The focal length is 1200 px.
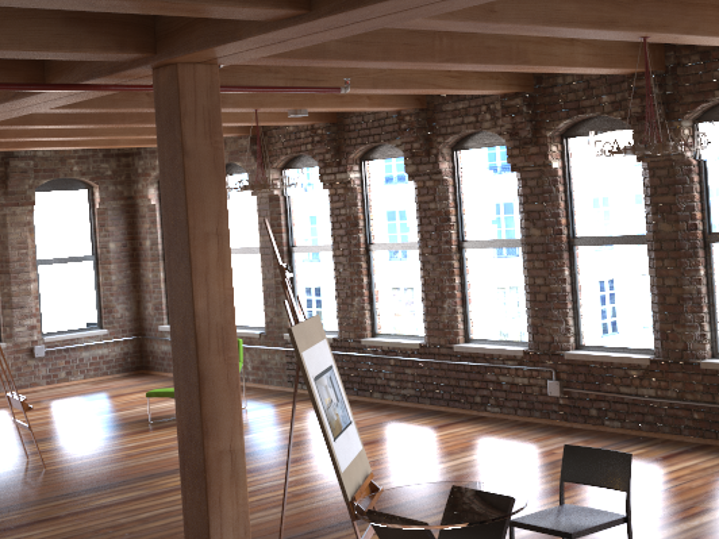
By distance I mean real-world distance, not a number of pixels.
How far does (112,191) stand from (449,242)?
6.44 metres

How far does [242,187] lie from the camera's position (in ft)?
34.8

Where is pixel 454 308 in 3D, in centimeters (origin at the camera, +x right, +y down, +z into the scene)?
(98, 40, 1231)

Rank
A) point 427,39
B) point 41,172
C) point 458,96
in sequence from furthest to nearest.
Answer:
point 41,172 → point 458,96 → point 427,39

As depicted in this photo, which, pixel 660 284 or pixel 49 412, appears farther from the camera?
pixel 49 412

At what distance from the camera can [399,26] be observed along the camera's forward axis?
638 centimetres

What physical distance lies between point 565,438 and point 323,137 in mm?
4518

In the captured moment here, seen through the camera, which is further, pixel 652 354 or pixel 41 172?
pixel 41 172

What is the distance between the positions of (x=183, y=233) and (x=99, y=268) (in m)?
10.2

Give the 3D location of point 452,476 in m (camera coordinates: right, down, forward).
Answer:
(0.73, 1.62, 9.52)

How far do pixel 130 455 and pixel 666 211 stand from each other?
5345mm

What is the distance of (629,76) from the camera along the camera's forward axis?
32.9ft

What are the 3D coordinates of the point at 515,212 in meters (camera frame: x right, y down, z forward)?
(1.53, -0.56, 11.72)

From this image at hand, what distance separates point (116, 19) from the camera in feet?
21.9

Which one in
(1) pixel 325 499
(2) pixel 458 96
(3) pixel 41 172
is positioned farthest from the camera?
(3) pixel 41 172

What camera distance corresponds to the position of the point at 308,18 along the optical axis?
574cm

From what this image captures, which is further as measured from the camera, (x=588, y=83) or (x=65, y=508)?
(x=588, y=83)

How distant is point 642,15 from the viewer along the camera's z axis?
7.37 metres

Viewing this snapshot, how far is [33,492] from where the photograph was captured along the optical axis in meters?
9.99

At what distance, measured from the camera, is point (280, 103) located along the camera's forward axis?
36.1 ft

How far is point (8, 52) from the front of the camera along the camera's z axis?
6.33 meters

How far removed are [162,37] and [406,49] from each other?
1.94 metres

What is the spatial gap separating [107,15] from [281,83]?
2706mm
